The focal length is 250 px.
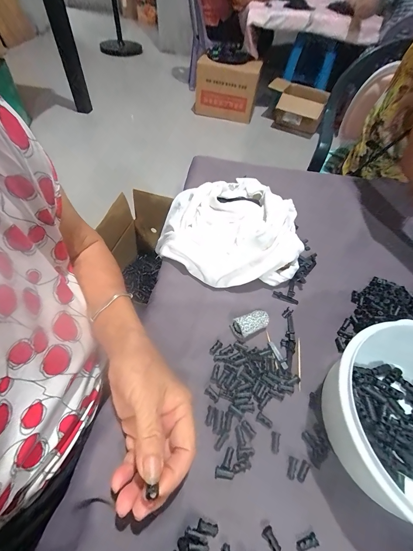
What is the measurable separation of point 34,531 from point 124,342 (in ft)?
0.70

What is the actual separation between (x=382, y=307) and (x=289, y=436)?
0.20 meters

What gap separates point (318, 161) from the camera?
0.71m

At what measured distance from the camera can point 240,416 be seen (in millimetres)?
253

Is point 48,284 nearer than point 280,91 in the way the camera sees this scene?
Yes

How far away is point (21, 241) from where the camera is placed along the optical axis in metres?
0.20

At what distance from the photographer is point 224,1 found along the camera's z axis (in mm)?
1503

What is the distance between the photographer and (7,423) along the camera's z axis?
20.3 cm

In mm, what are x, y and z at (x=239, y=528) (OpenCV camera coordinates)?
(28, 211, 207)

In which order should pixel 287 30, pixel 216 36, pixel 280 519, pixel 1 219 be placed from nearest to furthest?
pixel 1 219, pixel 280 519, pixel 287 30, pixel 216 36

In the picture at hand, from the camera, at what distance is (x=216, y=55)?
1.63 m

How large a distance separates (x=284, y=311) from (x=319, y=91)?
71.01 inches

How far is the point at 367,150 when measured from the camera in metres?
0.52

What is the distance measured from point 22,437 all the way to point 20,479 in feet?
0.17

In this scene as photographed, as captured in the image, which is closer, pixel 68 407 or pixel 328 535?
pixel 328 535

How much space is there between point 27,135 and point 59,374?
220 mm

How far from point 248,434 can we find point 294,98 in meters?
1.96

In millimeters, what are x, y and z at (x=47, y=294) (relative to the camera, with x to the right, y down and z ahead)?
(-148, 18, 232)

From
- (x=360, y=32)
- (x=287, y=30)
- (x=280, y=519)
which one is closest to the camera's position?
(x=280, y=519)

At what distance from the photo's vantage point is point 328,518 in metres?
0.21

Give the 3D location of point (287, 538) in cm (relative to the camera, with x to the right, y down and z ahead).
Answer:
(6.6, 21.7, 20.4)

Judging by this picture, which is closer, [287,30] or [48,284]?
[48,284]

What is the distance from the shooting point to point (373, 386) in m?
0.27
